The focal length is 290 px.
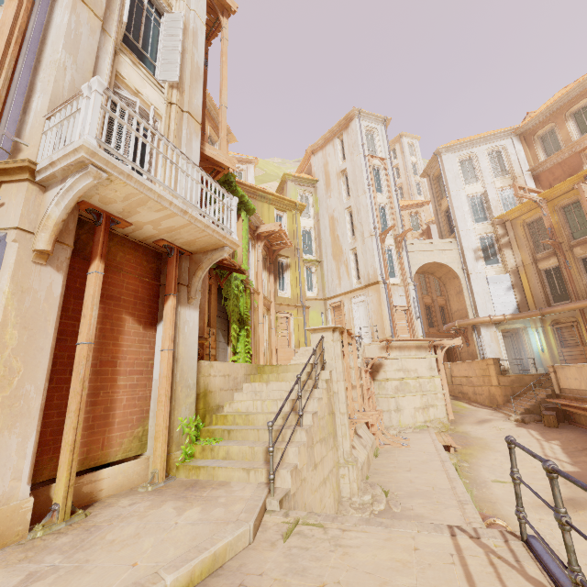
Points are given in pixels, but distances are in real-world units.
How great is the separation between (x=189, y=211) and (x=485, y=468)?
1464 cm

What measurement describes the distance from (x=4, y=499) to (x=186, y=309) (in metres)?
3.69

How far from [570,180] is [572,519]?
818 inches

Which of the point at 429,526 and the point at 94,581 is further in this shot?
the point at 429,526

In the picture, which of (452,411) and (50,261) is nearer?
(50,261)

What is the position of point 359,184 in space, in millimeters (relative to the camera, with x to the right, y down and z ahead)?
(5568, -9102, 24578)

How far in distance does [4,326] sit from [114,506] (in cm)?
282

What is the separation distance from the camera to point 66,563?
2812 mm

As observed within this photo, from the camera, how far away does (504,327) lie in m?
22.3

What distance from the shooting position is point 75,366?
4145 mm

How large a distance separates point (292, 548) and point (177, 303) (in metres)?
4.55

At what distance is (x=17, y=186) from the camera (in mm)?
3967

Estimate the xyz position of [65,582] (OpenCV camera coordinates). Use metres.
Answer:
(-1.96, 2.49, 2.53)

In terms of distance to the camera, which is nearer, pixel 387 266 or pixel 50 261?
pixel 50 261

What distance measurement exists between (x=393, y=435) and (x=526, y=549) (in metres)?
12.7

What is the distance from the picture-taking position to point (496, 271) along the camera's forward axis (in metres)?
23.4

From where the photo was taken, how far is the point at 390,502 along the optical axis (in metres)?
7.39

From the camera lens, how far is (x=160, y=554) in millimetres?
2881

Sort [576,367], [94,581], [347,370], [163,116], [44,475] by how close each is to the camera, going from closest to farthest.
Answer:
[94,581], [44,475], [163,116], [347,370], [576,367]

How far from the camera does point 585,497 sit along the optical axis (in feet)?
30.7

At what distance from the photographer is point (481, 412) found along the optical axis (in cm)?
1909

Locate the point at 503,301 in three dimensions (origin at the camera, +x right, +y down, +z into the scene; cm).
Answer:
(1613, 60, 2259)

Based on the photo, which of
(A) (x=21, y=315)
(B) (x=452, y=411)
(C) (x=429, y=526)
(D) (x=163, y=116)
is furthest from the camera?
(B) (x=452, y=411)
